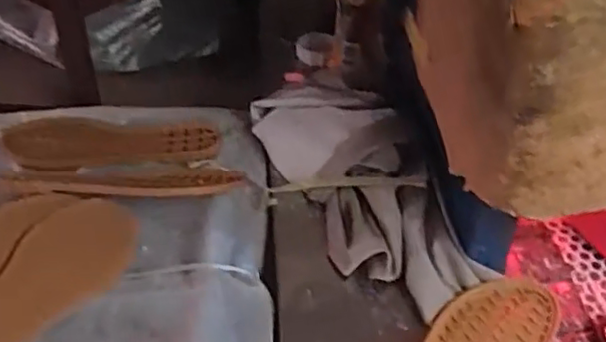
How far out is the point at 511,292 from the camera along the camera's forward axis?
556mm

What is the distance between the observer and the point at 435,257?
0.58 metres

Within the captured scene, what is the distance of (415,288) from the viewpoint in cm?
56.5

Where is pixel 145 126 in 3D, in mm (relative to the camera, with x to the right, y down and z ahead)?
(-181, -51, 778)

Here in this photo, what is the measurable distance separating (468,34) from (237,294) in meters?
0.32

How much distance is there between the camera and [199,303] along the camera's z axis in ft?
1.85

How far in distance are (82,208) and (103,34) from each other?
20.47 inches

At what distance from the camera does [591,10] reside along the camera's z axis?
1.358ft

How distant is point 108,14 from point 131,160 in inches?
18.03

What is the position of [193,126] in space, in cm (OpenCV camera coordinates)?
(-12.7, -5.2, 78.0)

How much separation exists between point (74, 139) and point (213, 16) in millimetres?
416

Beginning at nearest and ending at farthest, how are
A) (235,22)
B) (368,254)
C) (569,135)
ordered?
(569,135)
(368,254)
(235,22)

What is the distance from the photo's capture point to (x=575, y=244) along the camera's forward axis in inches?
25.91

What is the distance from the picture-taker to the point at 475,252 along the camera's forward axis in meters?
0.58

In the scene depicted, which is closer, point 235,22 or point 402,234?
point 402,234

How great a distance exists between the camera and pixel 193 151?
73.9 cm

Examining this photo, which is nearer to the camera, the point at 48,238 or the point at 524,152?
the point at 524,152

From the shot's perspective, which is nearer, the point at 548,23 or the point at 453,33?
the point at 548,23

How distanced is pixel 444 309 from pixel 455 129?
174mm

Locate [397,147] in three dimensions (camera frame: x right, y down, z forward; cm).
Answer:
(9.7, -2.5, 65.1)

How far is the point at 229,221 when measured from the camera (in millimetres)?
656

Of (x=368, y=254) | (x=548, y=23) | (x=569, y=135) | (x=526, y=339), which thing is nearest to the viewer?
(x=548, y=23)

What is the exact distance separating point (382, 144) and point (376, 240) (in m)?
0.11
